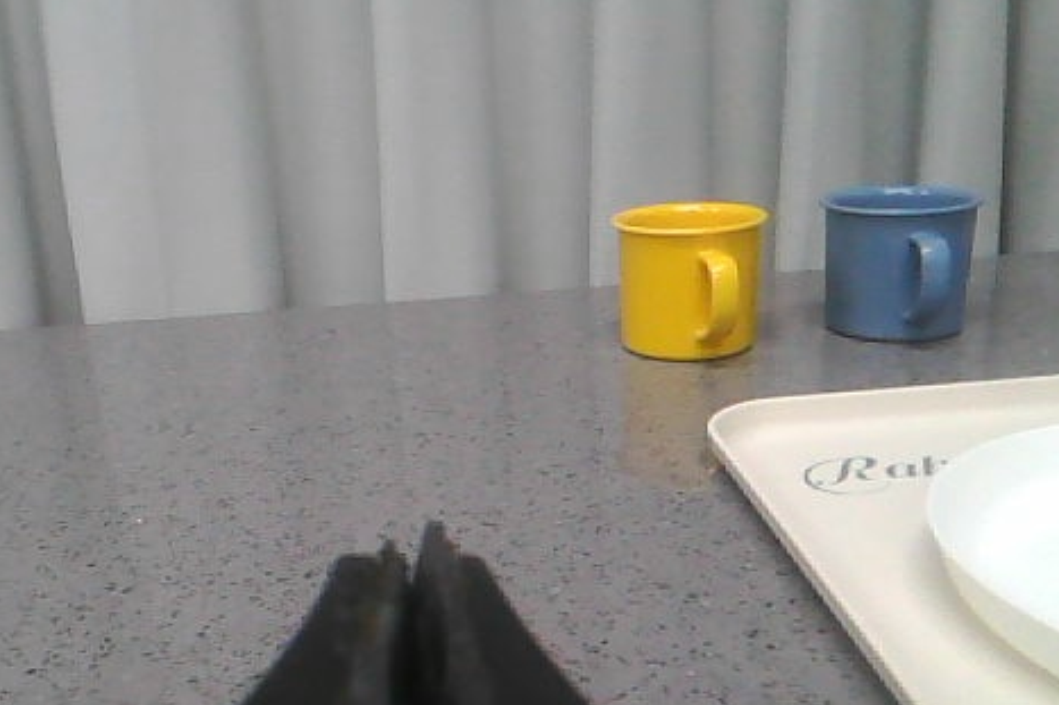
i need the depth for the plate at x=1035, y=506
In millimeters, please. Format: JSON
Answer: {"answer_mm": 360}
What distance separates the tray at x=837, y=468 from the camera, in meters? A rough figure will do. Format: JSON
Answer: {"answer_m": 0.41}
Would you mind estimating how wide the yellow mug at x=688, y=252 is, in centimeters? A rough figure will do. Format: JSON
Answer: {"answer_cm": 7}
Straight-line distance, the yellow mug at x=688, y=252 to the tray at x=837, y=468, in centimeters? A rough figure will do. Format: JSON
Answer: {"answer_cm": 16}
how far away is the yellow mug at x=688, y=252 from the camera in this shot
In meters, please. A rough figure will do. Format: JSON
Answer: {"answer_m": 0.53}
